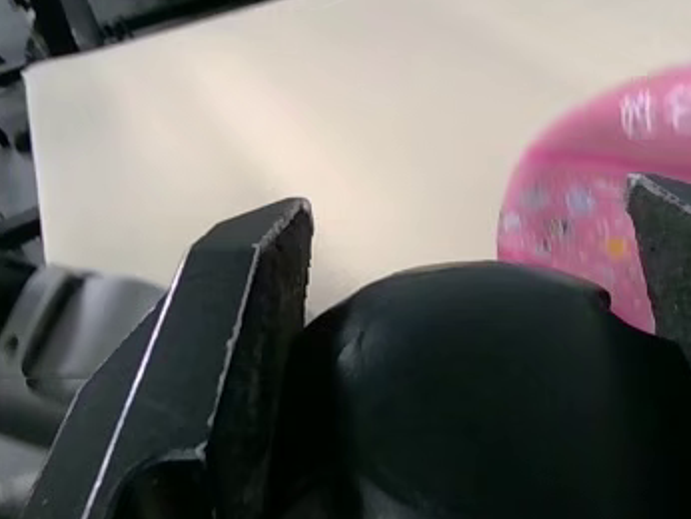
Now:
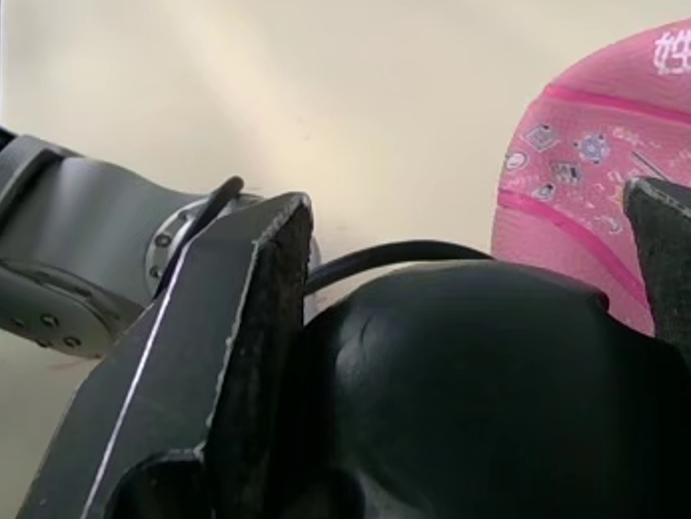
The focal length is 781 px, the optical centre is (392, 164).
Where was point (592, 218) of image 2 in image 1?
[587, 270]
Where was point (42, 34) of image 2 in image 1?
[71, 120]
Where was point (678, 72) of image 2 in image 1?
[644, 132]
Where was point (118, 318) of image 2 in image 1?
hidden
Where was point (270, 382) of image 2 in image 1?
on the gripper
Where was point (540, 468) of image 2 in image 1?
on the gripper
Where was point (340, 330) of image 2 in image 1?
on the gripper
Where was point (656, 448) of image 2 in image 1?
on the gripper
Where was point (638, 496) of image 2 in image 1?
on the gripper
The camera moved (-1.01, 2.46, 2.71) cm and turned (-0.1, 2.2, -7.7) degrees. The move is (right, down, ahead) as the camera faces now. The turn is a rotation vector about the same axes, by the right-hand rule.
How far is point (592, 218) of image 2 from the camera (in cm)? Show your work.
Match in image 1: (587, 270)
Lens distortion: small
Without the rotation = (587, 270) rotated by (0.1, -2.2, 7.7) degrees = (540, 291)
Disparity in y = 291 - 218 = 73 px
Pixels from centre = 291 - 164 = 127 px
Depth = (focal length · move down - pixels from centre · move ahead) / disparity = (781 · 2.46 - 127 · 2.71) / 73 = (1921.26 - 344.17) / 73 = 1577.09 / 73 = 21.6 cm
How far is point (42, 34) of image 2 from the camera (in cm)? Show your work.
Match in image 1: (71, 120)
Lens distortion: small
Without the rotation = (71, 120) rotated by (0.1, -2.2, 7.7) degrees = (45, 73)
Disparity in y = 73 - 34 = 39 px
Pixels from centre = 73 - 164 = -91 px
Depth = (focal length · move down - pixels from centre · move ahead) / disparity = (781 · 2.46 - (-91) · 2.71) / 39 = (1921.26 - (-246.61)) / 39 = 2167.87 / 39 = 55.6 cm
